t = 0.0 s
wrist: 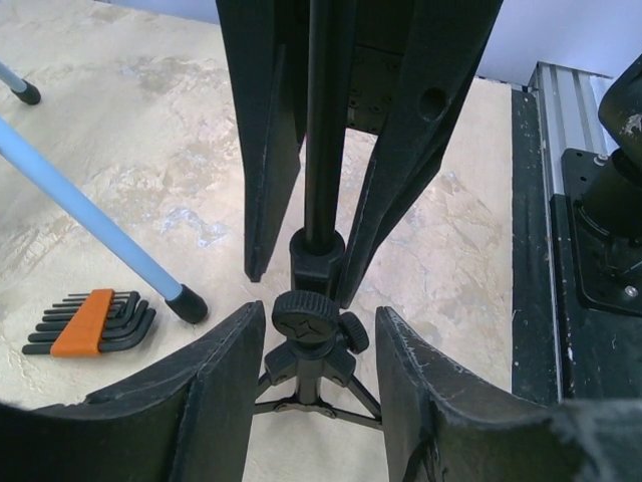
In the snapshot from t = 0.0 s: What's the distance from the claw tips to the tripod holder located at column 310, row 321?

0.6 centimetres, roughly.

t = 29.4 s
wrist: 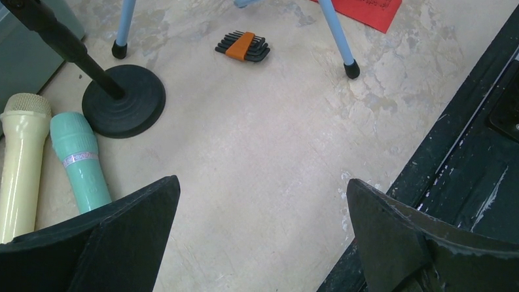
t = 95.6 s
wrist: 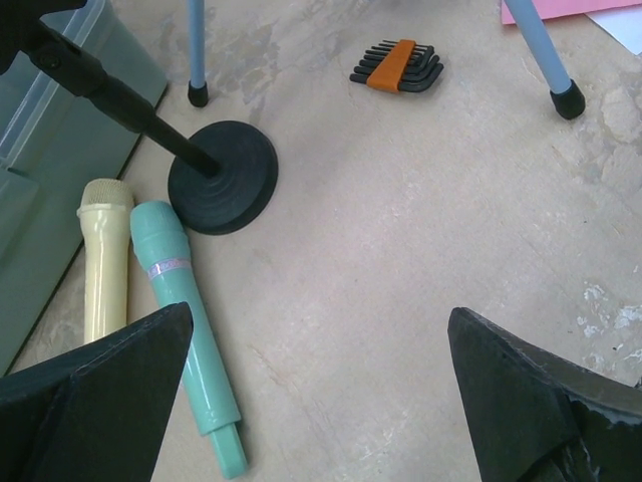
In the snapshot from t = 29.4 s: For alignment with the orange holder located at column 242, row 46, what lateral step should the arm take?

4.3 centimetres to the left, roughly.

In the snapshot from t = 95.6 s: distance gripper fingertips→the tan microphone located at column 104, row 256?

Around 31.2 centimetres to the tan microphone located at column 104, row 256.

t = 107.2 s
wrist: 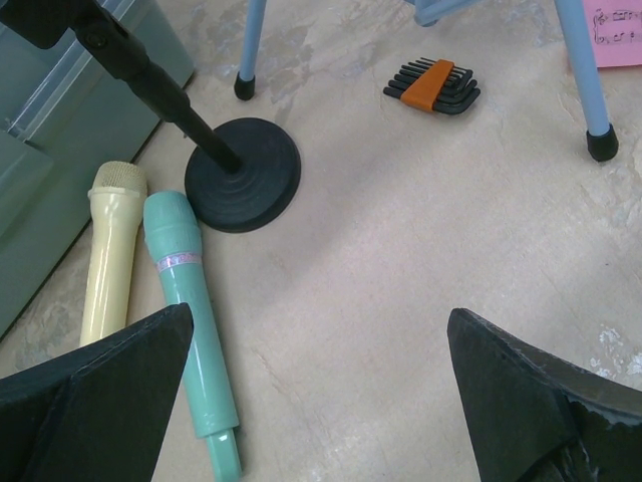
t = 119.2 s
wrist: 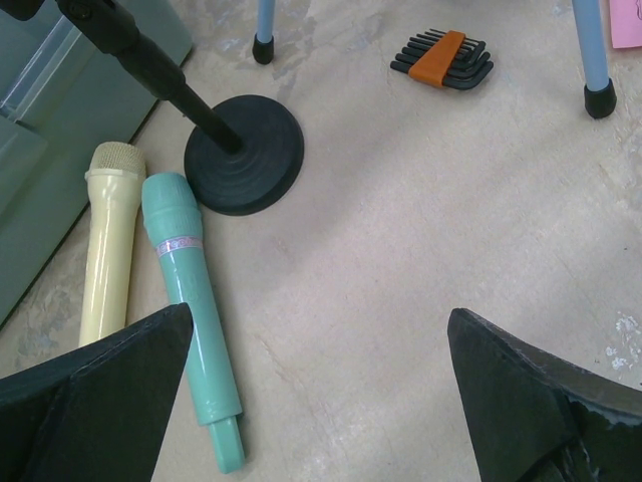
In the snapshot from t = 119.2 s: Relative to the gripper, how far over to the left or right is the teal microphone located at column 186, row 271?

Close to 11.2 centimetres to the left.

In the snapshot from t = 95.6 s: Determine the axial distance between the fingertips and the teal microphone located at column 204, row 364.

Looks like 7.2 centimetres.

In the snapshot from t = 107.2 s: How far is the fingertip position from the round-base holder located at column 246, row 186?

25.0 centimetres.

